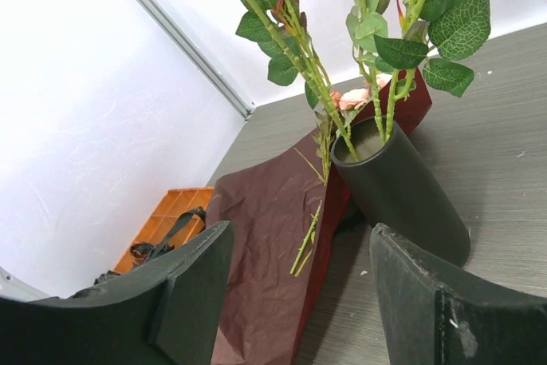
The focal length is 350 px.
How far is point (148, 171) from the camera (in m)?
0.949
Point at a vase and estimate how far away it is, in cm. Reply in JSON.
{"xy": [400, 199], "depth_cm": 33.8}
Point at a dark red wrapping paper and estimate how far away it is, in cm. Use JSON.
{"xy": [266, 197], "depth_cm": 74.2}
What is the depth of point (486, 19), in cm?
20.0
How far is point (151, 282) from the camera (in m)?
0.081
